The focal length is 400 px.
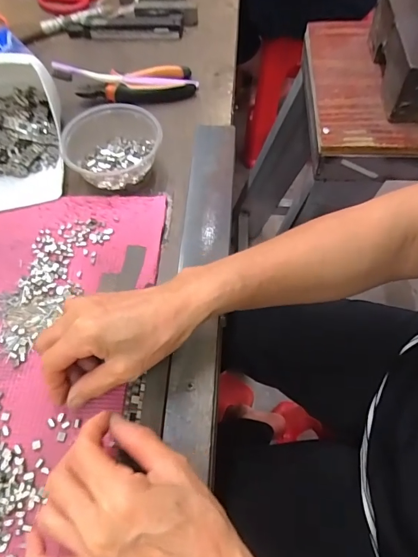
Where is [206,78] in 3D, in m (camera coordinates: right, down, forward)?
(-0.004, -0.280, 0.561)

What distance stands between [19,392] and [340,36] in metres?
0.705

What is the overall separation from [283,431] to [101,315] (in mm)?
666

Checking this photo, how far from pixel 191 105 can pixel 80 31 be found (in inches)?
9.73

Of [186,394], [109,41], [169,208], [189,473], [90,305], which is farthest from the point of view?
[109,41]

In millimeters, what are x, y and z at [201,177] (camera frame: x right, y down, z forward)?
(-8, -114, 453)

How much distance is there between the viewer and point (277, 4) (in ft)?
3.390

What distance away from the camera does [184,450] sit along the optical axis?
319mm

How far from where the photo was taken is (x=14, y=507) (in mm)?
292

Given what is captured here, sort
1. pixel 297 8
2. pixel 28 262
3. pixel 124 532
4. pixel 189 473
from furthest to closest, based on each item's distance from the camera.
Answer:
1. pixel 297 8
2. pixel 28 262
3. pixel 189 473
4. pixel 124 532

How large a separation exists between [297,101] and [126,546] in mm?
749

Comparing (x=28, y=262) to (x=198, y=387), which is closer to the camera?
(x=198, y=387)

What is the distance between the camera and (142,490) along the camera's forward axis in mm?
228

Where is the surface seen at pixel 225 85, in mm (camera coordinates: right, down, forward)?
(23, -263, 547)

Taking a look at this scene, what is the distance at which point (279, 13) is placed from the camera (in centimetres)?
106.7

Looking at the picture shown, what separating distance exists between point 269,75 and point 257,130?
231mm

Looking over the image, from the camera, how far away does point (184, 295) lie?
299 millimetres

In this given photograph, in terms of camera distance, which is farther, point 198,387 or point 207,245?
point 207,245

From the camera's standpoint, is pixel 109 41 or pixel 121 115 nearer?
pixel 121 115

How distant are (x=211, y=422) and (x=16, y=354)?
0.590 ft

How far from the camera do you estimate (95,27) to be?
1.997ft

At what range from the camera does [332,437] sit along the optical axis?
55.5 cm

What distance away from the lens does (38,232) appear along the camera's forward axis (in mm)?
417
